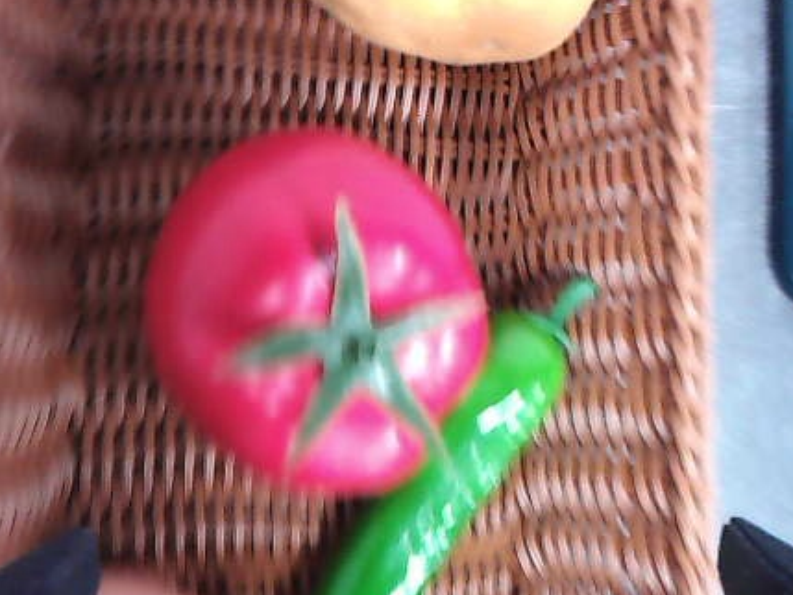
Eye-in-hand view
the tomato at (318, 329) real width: 7.8 cm.
